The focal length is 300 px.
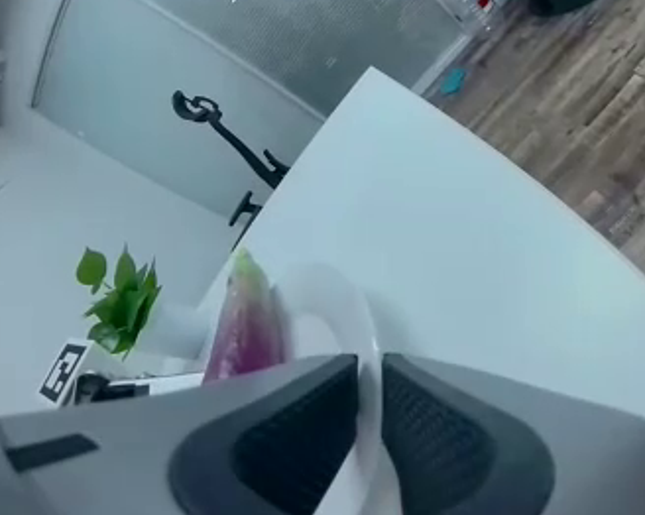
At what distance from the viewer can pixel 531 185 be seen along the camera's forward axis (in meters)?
0.10

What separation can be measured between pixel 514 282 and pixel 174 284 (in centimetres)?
209.2

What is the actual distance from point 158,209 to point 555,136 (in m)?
2.42

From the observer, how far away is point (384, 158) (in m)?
0.22

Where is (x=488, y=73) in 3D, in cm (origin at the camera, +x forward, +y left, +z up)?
(123.3, -86.3, 97.2)

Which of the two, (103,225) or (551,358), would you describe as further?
(103,225)

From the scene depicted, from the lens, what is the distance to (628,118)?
574 millimetres

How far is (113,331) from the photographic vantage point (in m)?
0.41

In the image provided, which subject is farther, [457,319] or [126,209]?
[126,209]

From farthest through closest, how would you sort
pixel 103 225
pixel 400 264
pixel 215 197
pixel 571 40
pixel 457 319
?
1. pixel 215 197
2. pixel 103 225
3. pixel 571 40
4. pixel 400 264
5. pixel 457 319

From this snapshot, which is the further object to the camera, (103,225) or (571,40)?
(103,225)

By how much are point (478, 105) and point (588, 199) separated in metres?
0.84

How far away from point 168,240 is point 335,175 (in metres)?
2.05

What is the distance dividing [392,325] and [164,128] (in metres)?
2.31

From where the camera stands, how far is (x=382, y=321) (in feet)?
0.49

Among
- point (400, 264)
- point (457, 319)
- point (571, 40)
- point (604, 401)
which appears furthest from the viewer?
point (571, 40)

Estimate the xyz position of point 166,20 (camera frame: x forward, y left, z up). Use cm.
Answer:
(144.1, 103.9, 140.8)

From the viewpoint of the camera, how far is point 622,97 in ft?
1.96

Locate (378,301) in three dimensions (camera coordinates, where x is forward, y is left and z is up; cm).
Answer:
(16.0, -3.0, -2.4)

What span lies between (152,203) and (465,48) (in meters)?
2.45

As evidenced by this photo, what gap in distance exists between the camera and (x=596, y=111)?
0.68 m

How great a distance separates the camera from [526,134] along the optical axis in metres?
0.93

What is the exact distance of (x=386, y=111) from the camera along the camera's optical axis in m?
0.25
